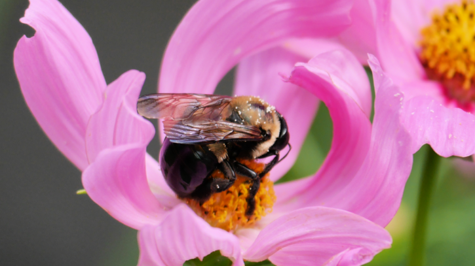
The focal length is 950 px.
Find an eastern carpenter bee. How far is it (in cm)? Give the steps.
Position in the image: (214, 141)
Edges: (139, 113), (287, 151)
Size in pixels = sqrt((287 - 139)^2 + (151 - 113)^2) = 153 px
Real size: about 2.3 cm
Distance = focal length * real size / size in pixels = 950 * 2.3 / 153 = 14.3 cm
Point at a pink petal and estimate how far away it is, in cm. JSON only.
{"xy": [247, 25], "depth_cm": 13.0}
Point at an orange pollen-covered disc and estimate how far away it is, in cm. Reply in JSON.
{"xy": [470, 49], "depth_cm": 15.0}
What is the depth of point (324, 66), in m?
0.117
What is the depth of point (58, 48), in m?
0.118
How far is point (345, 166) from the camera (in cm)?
13.0
